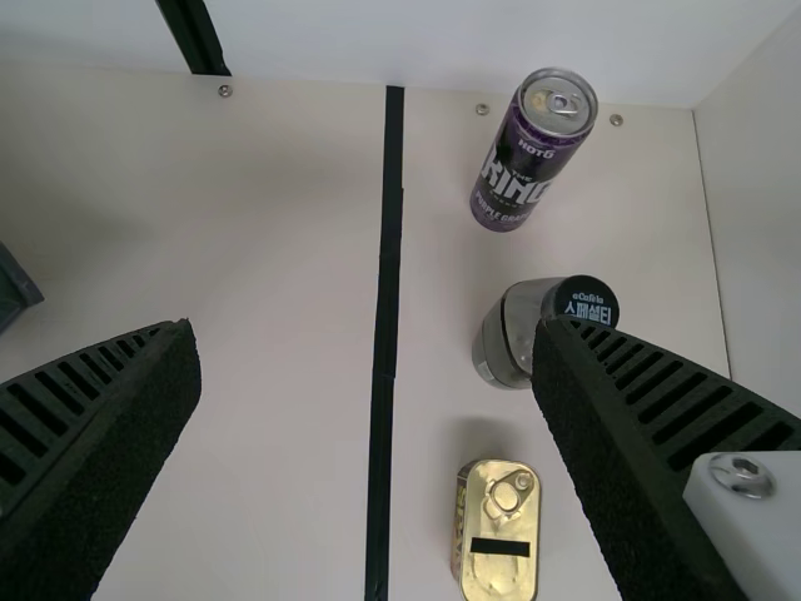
Input: Along the viewing direction, how far away is the can @ (552, 112) in centimeters?
Output: ~32.2 cm.
Input: What's the minimum gripper opening that fits around the can @ (552, 112) in centimeters?
Output: ~5.2 cm.
